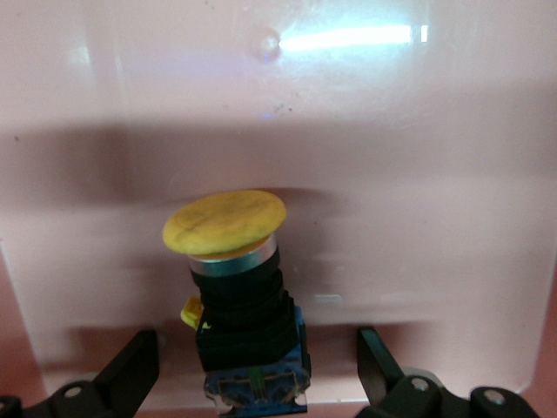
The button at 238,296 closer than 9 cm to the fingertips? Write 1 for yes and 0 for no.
1
